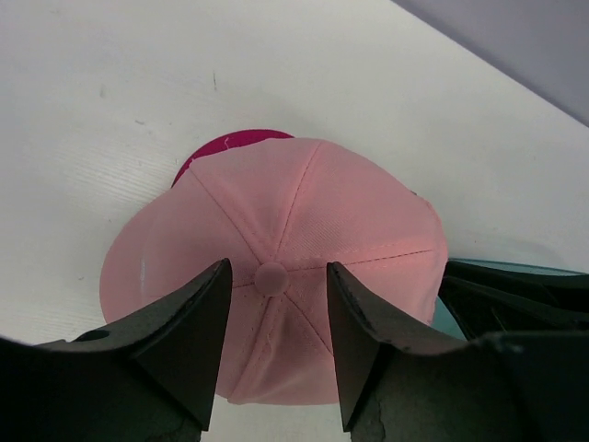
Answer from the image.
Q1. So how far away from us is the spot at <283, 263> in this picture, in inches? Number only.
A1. 6.5

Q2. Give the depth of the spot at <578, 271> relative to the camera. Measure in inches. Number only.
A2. 22.8

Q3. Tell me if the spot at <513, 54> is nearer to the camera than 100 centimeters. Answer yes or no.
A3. yes

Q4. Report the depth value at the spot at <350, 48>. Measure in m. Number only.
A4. 0.427

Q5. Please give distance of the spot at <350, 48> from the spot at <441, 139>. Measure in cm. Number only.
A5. 16.8

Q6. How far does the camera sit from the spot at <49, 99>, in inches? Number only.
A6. 12.8

